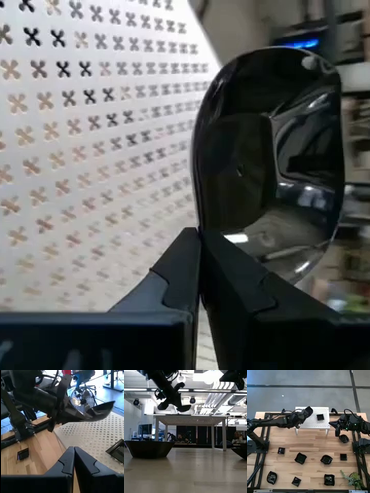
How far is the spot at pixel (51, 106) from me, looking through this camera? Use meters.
0.121

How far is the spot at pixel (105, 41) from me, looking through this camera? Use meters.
0.140

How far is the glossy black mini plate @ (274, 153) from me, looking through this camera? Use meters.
0.144

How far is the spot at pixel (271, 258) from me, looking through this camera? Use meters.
0.136

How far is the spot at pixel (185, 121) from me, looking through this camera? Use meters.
0.196

